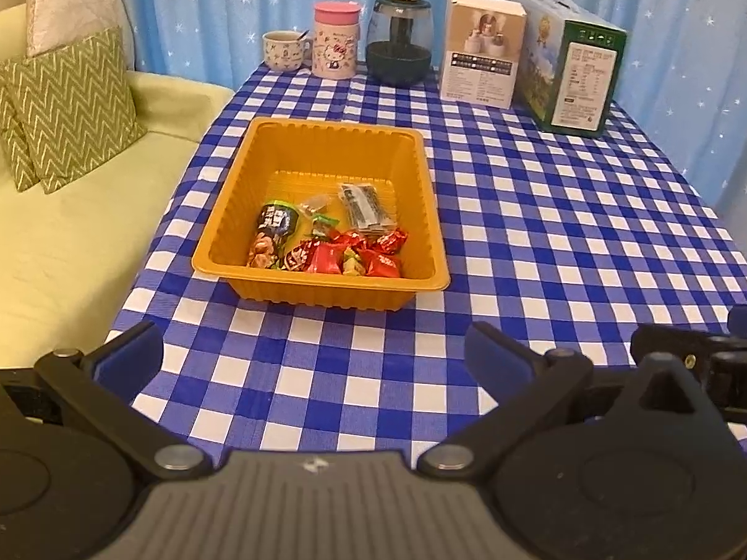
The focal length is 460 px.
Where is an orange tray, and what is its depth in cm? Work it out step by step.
Pixel: (227, 204)
Edges: (214, 205), (438, 222)
Size in the image = sqrt((438 - 214)^2 + (222 - 205)^2) = 225 px
Actual size ≈ 21.8 cm
Distance = focal length * actual size / size in the image = 460 * 21.8 / 225 = 44.6 cm
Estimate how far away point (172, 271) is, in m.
0.46
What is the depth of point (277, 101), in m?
0.77
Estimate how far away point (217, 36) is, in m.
1.32
